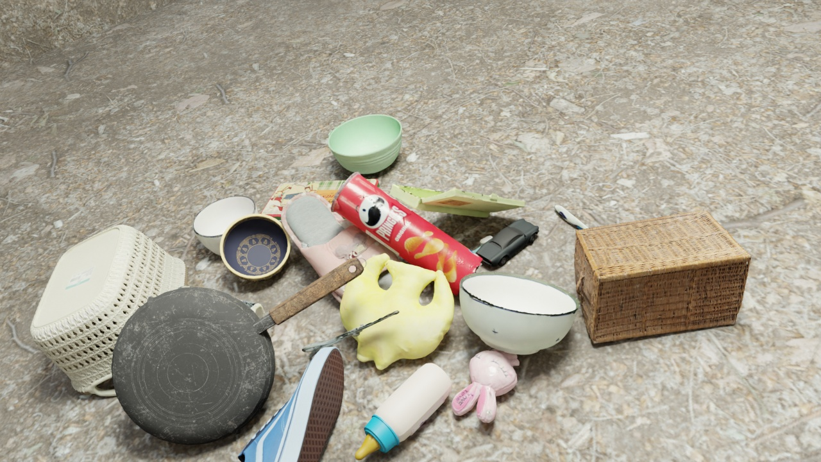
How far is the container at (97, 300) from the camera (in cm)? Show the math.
Opposite edges: (145, 235), (61, 369)
Real size ≈ 24.1 cm
Size in the image = √((145 - 61)² + (369 - 235)²) = 158 px
Focal length ≈ 590 px
Distance = focal length · real size / size in the image = 590 · 24.1 / 158 = 90.0 cm
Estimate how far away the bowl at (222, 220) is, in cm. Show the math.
Opposite edges: (248, 197), (206, 248)
Real size ≈ 11.8 cm
Size in the image = √((248 - 206)² + (248 - 197)²) = 66 px
Distance = focal length · real size / size in the image = 590 · 11.8 / 66 = 105.5 cm
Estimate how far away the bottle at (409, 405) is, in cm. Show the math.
Opposite edges: (356, 459), (445, 371)
Real size ≈ 15.1 cm
Size in the image = √((445 - 356)² + (459 - 371)²) = 125 px
Distance = focal length · real size / size in the image = 590 · 15.1 / 125 = 71.3 cm
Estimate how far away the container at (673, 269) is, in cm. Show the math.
Opposite edges: (575, 284), (750, 258)
Real size ≈ 23.2 cm
Size in the image = √((750 - 575)² + (284 - 258)²) = 177 px
Distance = focal length · real size / size in the image = 590 · 23.2 / 177 = 77.3 cm
